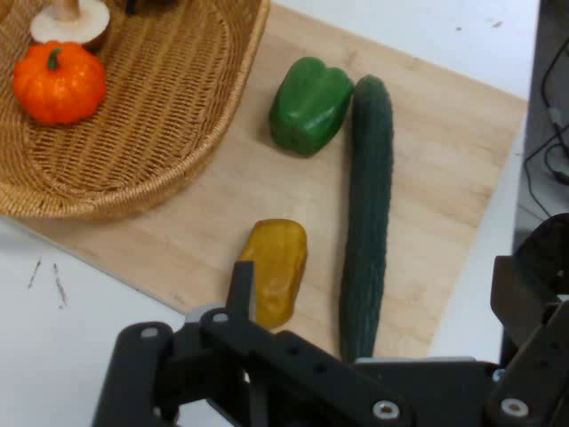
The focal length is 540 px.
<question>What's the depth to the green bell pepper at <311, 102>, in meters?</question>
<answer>0.488 m</answer>
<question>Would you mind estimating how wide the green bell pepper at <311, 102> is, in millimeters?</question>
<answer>67 mm</answer>
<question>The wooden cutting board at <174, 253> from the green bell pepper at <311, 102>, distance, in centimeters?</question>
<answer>18.3 cm</answer>
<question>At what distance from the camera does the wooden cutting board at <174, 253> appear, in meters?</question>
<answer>0.480 m</answer>
